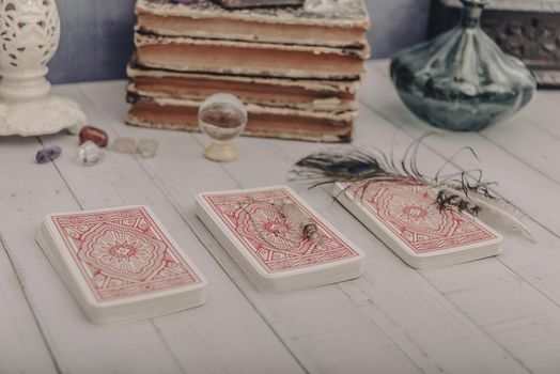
I want to know how far the red patterned card back @ (276, 231) is from the camera. Roughly is fine.
Answer:
89cm
Measure the straight-line distance from the tarot card @ (414, 218) to the red patterned card back @ (276, 231). Roughly is fine.
Answer:
10cm
closer one? pixel (374, 306) / pixel (45, 128)
Answer:
Pixel (374, 306)
